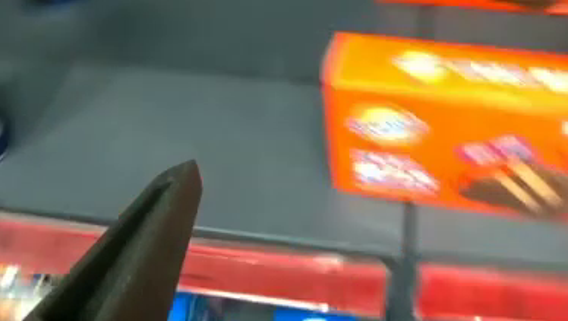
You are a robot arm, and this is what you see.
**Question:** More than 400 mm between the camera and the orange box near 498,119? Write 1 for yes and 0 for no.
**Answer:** 0

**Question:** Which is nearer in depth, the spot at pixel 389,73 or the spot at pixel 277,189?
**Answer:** spot at pixel 389,73

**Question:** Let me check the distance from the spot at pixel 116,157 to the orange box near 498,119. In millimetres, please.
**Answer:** 265

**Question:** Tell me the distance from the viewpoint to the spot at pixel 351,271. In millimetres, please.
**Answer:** 313

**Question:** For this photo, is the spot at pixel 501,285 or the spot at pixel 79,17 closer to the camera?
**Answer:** spot at pixel 501,285

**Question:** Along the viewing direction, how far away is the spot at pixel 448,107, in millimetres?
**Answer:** 253

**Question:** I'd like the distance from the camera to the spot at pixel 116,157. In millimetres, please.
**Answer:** 379

